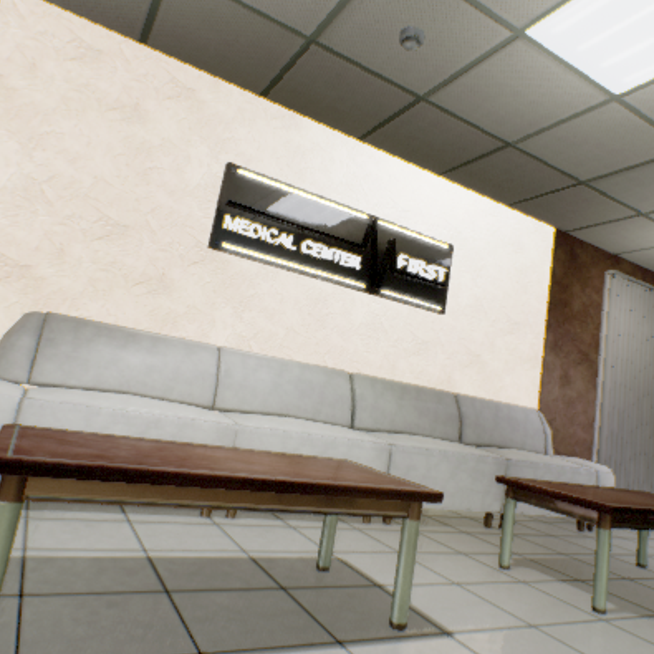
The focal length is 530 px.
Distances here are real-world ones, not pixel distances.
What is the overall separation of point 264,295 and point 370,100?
1.85m

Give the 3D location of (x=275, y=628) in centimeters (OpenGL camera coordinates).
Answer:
(-18, -108, -196)

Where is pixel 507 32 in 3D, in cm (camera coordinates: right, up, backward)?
(116, 189, -326)

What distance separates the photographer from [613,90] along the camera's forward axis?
3622 millimetres

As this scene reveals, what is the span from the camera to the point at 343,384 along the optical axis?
4602 mm

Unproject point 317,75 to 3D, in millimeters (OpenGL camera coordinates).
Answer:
(-71, 1982, -4082)

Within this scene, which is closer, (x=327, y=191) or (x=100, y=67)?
(x=100, y=67)

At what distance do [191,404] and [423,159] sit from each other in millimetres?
3196

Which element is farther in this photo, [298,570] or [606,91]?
[606,91]

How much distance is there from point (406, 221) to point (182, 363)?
2637mm

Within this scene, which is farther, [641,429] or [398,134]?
[641,429]

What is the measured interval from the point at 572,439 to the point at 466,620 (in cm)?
458

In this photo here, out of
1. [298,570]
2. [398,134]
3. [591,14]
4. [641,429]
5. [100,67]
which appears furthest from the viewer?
[641,429]

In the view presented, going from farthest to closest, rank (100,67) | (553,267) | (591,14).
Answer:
(553,267) → (100,67) → (591,14)

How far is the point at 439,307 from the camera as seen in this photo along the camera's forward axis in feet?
17.5

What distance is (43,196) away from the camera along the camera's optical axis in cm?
378

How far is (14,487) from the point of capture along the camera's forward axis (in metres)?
1.53

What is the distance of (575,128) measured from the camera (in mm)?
4160

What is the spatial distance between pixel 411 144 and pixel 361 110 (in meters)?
0.68

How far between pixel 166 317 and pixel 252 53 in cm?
211

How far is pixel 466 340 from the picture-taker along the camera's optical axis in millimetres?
5560

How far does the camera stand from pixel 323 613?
2165 millimetres

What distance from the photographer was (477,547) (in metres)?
3.73
